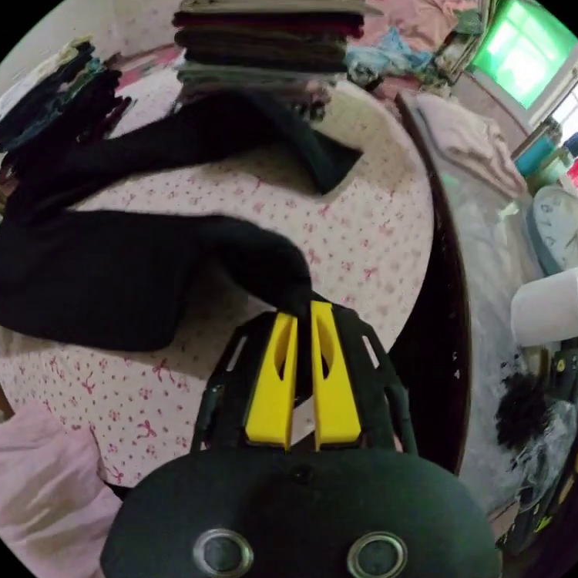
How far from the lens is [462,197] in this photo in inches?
13.27

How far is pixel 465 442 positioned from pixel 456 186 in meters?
0.48

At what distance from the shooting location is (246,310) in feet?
0.89

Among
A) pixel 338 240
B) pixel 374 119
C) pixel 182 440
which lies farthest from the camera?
pixel 374 119

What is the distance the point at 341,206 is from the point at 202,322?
0.27m

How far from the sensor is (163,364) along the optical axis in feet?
0.79

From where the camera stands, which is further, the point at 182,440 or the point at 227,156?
the point at 227,156

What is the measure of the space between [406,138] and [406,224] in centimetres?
31.1

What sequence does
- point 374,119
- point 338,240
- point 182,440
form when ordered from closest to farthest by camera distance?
point 182,440 → point 338,240 → point 374,119

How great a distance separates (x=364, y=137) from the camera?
1.342ft

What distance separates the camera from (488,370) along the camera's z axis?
0.23 meters

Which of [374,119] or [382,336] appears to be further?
[374,119]

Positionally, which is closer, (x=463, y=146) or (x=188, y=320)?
(x=188, y=320)

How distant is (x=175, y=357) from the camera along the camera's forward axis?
24.7cm

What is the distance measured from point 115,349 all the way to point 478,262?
0.59 metres

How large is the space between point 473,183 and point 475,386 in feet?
1.46

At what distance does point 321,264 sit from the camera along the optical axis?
0.30 meters

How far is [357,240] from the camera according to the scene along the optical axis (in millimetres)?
317

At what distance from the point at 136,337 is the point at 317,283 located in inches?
9.91

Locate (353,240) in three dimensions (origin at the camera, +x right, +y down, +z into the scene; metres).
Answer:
(0.097, -0.076, 0.317)

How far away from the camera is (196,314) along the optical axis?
26.6 centimetres

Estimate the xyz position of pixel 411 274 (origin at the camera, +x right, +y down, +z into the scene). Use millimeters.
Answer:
(193, -25, 308)

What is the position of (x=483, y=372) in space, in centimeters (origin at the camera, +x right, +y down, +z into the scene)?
(29.9, 12.2, 23.1)
